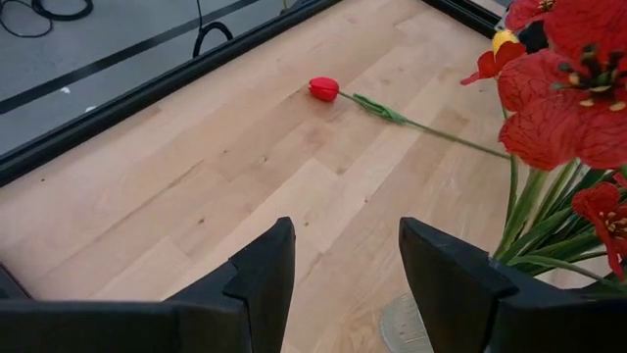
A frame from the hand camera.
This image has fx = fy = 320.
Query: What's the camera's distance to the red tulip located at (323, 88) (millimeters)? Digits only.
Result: 492
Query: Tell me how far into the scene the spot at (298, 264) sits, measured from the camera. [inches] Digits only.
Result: 14.3
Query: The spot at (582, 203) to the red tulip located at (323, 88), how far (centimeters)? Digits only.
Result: 40.2
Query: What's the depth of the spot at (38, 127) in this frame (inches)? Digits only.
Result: 53.0
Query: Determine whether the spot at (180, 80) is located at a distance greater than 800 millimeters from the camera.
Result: no
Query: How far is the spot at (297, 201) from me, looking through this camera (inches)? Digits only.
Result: 15.9
